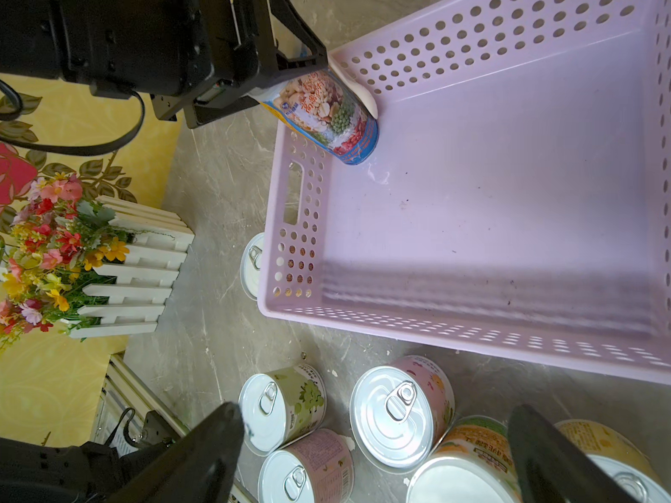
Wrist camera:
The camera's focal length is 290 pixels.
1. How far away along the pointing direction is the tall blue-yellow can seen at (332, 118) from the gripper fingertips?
Approx. 9.9 in
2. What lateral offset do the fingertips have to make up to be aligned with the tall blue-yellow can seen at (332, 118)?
1.5 in to the left
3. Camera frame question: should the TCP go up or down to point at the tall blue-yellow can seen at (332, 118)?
Up
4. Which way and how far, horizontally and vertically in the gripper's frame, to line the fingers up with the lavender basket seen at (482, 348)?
2.9 in to the right, 1.8 in down
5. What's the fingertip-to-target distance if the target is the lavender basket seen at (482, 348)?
Approx. 4.6 in
